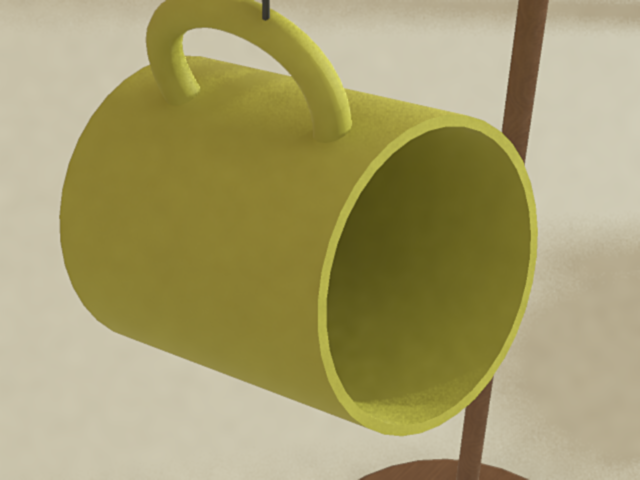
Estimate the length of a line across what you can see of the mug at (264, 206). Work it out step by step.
Real size ≈ 13.2 cm
Endpoints: (90, 119), (516, 332)
Size in the image = √((516 − 90)² + (332 − 119)²) = 476 px
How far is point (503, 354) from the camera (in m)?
0.539
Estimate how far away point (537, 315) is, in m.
1.028
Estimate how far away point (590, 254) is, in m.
1.055
